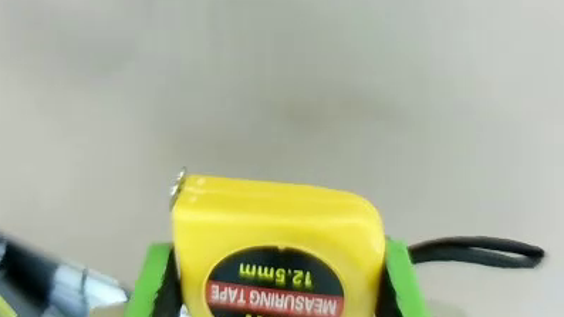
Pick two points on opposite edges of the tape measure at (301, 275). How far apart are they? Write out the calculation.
True size: about 5.4 cm
Opposite edges: (177, 264), (378, 283)
Apparent size = sqrt((378 - 177)^2 + (283 - 264)^2) = 202 px
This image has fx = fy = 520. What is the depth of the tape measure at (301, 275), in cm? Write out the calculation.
Distance from the camera = focal length * true size / apparent size = 520 * 5.4 / 202 = 13.9 cm
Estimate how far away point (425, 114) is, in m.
0.29
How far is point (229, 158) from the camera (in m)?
0.30
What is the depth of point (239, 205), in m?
0.13
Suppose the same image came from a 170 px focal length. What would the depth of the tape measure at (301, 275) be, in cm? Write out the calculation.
Distance from the camera = focal length * true size / apparent size = 170 * 5.4 / 202 = 4.5 cm
